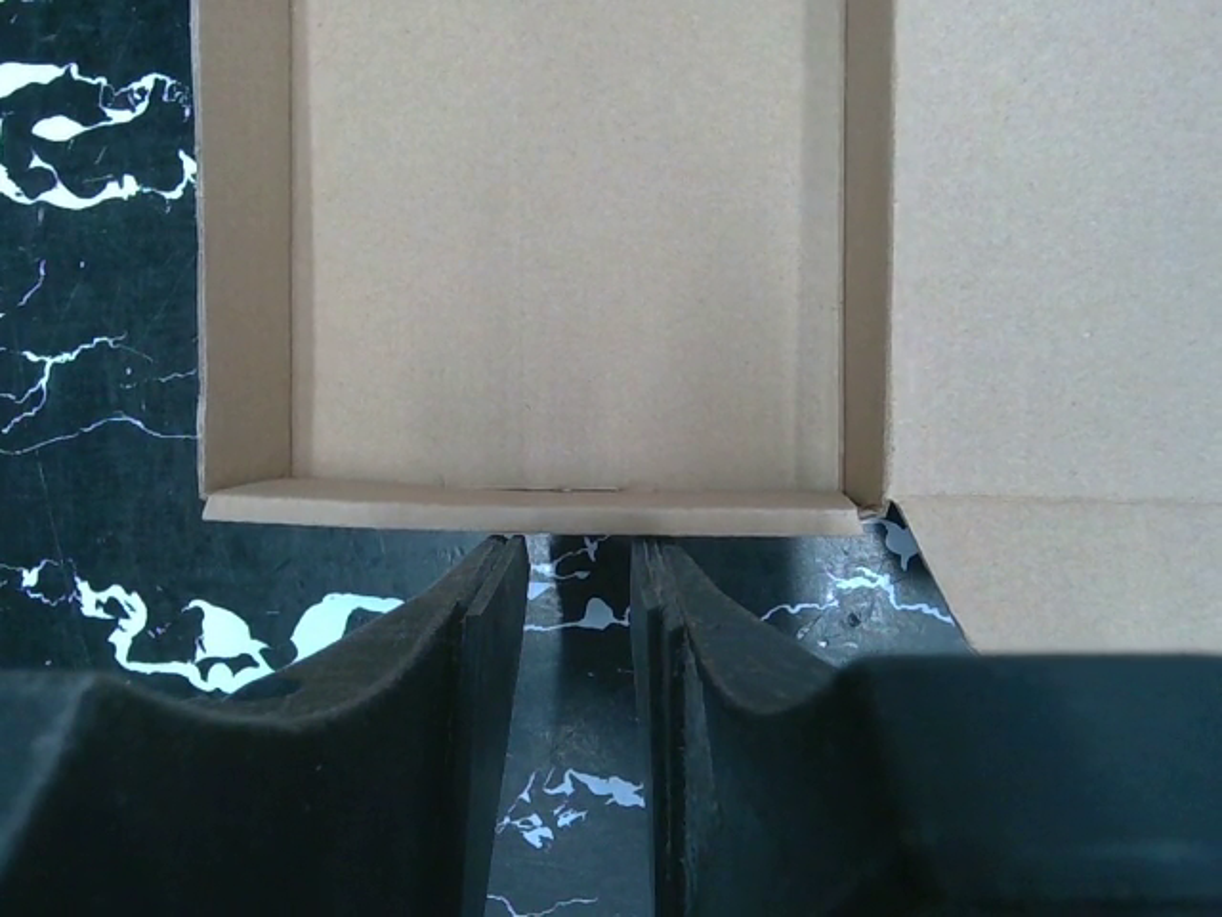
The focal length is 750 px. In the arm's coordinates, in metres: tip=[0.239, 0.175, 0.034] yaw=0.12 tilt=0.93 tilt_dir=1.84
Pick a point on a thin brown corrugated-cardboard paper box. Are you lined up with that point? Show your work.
Thin brown corrugated-cardboard paper box: pixel (558, 266)
Spot straight below the gripper: (592, 542)
Gap right in the picture ≈ -0.007 m
Gap up in the picture ≈ 0.061 m
Picture right, in the arm's axes = (cos(yaw), sin(yaw)) = (cos(0.12), sin(0.12)) = (0.993, 0.120)
Picture up, in the arm's axes = (-sin(yaw), cos(yaw)) = (-0.120, 0.993)
Move = gap right × picture right + gap up × picture up = -0.007 × (0.993, 0.120) + 0.061 × (-0.120, 0.993) = (-0.014, 0.060) m
Goal = tip + move = (0.239, 0.175) + (-0.014, 0.060) = (0.225, 0.235) m
Distance to move = √((-0.014)² + 0.060²) = 0.062 m
Lined up (within 0.02 m)? 0.062 ≥ 0.02, so no
